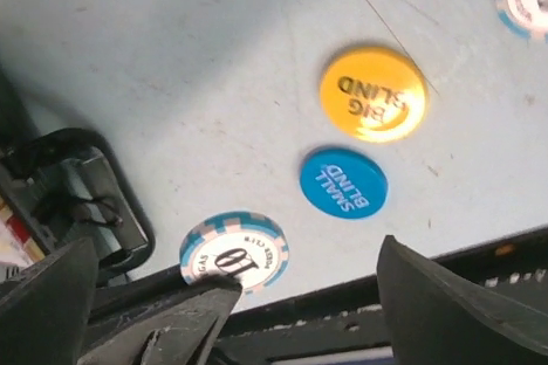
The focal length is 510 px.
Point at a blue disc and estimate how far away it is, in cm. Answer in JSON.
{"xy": [341, 179], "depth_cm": 28.1}
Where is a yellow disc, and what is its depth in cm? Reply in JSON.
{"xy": [372, 84], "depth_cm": 23.1}
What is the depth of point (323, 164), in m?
0.280
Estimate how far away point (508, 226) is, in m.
0.265
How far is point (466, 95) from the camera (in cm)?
22.3
